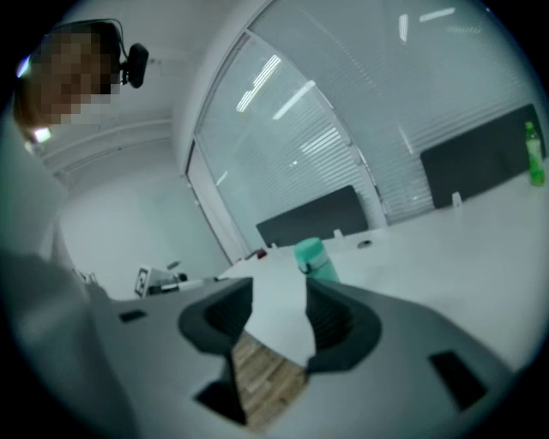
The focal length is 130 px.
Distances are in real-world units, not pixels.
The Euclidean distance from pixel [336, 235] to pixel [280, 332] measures 527 millimetres.
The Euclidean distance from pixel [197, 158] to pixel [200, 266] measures 1651 millimetres.
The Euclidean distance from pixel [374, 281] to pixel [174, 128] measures 3166 millimetres.
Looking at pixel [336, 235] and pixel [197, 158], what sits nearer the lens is pixel [336, 235].
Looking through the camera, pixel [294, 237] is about 856 millimetres away.
